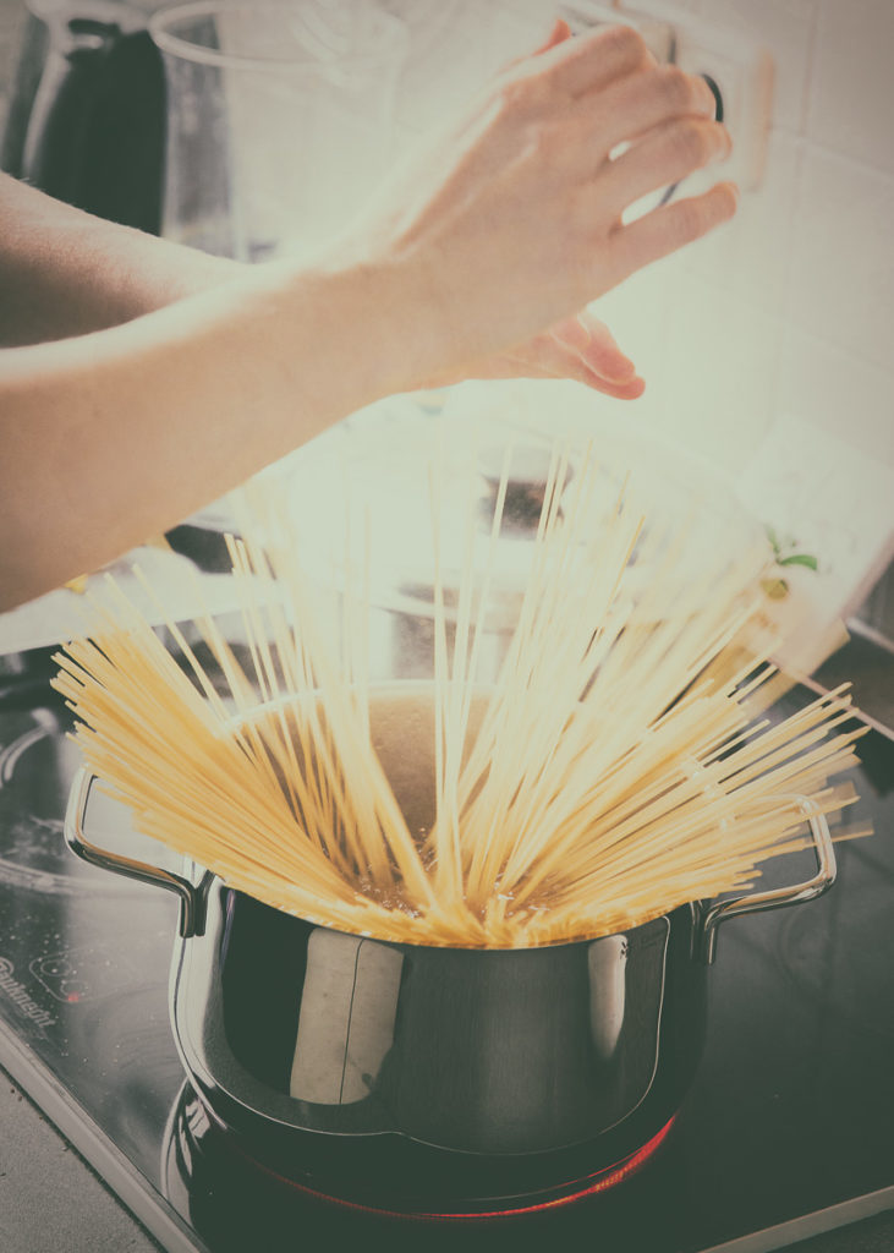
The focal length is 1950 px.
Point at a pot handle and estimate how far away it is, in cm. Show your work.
Location: (130, 864)
Endpoints: (67, 804), (204, 923)
Size in the image = sqrt((204 - 67)^2 + (923 - 804)^2) = 181 px
Real size ≈ 7.0 cm
Depth = focal length * real size / size in the image = 1950 * 7.0 / 181 = 75.4 cm
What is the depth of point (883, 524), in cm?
105.3
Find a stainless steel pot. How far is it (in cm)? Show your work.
Location: (434, 1045)
Endpoints: (171, 1021), (697, 1057)
Size in the image = sqrt((697 - 171)^2 + (1057 - 1021)^2) = 527 px
Real size ≈ 19.3 cm
Depth = focal length * real size / size in the image = 1950 * 19.3 / 527 = 71.4 cm
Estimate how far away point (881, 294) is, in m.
1.026
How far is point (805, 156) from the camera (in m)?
1.033
